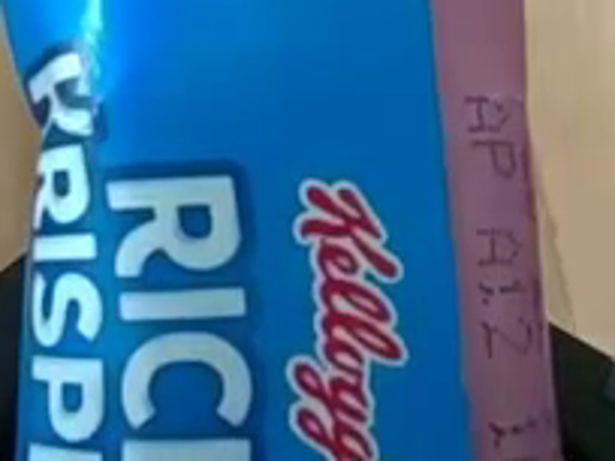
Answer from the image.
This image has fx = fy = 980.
### What depth would a depth sensor at the camera report for the point at (x=55, y=233)? Answer in cm. Round it. Answer in a sentence.
I'd say 7 centimetres.

### Looking at this photo, what's the depth of the point at (x=281, y=299)? Answer in cm. Round it. Answer in a sentence.
The point at (x=281, y=299) sits about 6 centimetres away.

### Can you tell if the point at (x=357, y=423) is more than 4.3 centimetres away from the camera?
yes

### Along the viewing direction, how far away is the point at (x=239, y=287)? Answer in cm. Round it. Tell me briefly.
Looks like 6 centimetres.

### Is the distance from the camera to the point at (x=571, y=263) smaller than the distance from the camera to the point at (x=116, y=444)?
no

### How far does the point at (x=116, y=73) lie from the point of view of this shot? Answer in cm. Round it. Answer in a sentence.
It's about 6 centimetres away.

### Determine the distance from the point at (x=116, y=73) to the point at (x=281, y=299). Answer in cm. Round it. Tell me briefly.
2 centimetres

